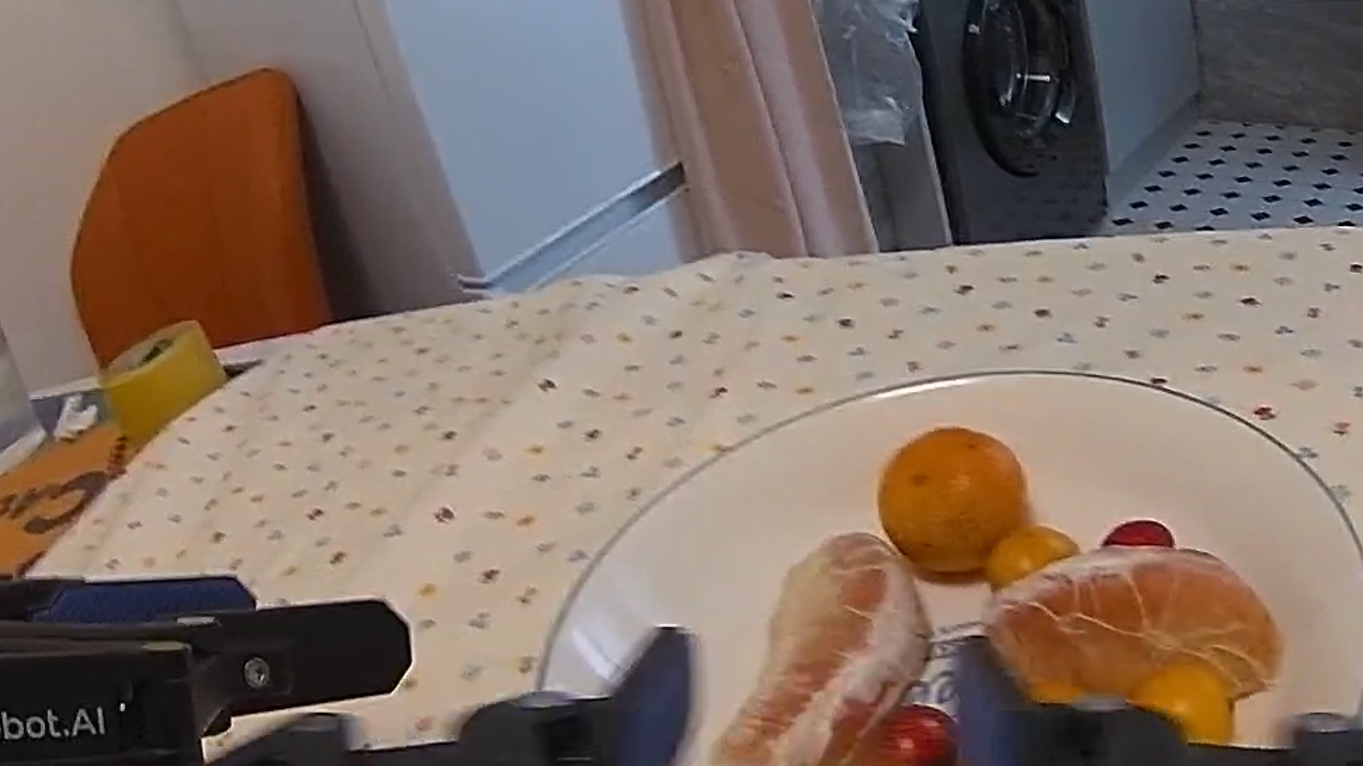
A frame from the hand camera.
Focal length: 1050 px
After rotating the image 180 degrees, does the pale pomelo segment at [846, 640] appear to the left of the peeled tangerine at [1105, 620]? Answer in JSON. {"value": "no"}
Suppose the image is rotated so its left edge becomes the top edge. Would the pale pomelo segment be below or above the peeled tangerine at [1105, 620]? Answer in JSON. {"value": "above"}
